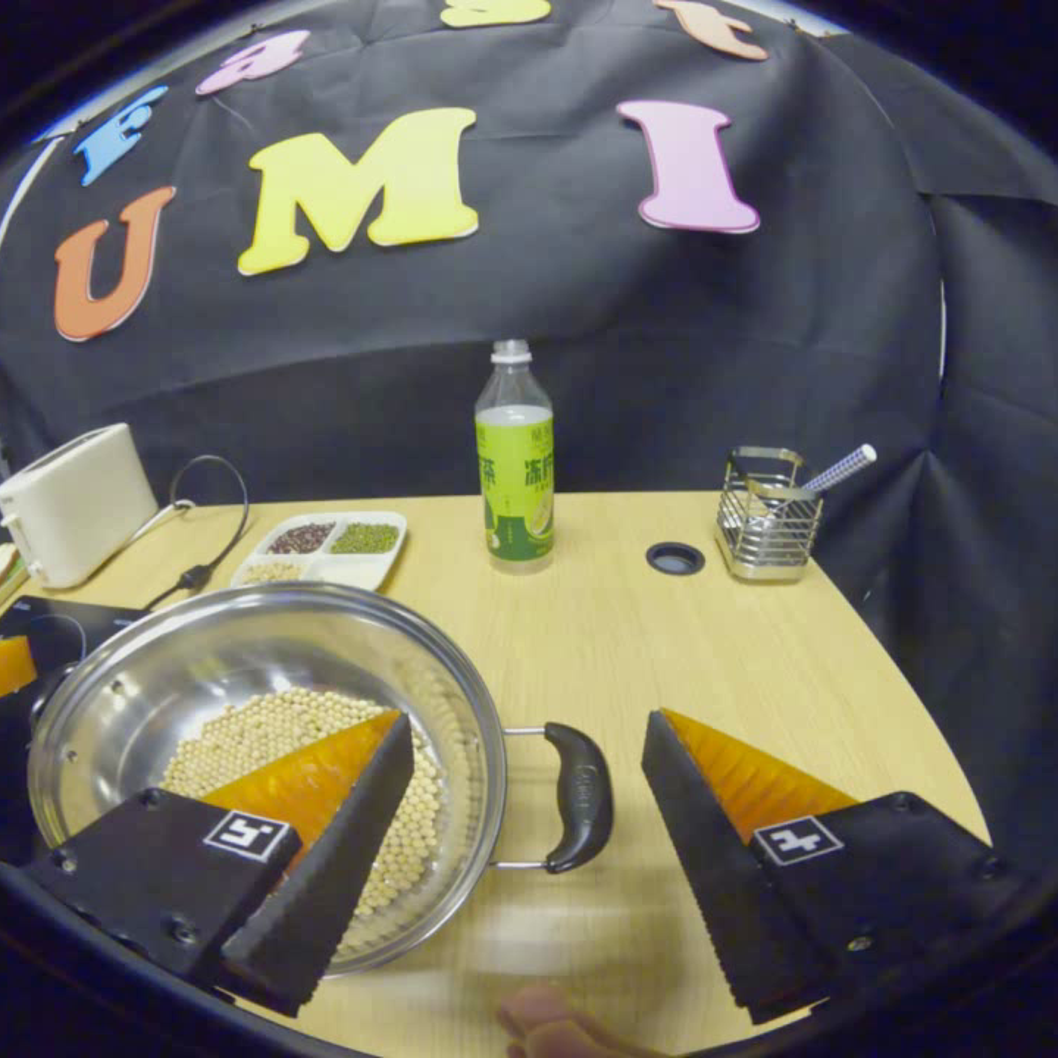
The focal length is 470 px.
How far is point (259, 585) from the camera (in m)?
0.263
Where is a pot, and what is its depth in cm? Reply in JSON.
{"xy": [272, 637], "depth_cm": 26.0}
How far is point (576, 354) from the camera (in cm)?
57.0
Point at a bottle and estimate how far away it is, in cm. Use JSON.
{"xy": [515, 406], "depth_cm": 33.8}
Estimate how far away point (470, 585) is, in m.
0.394
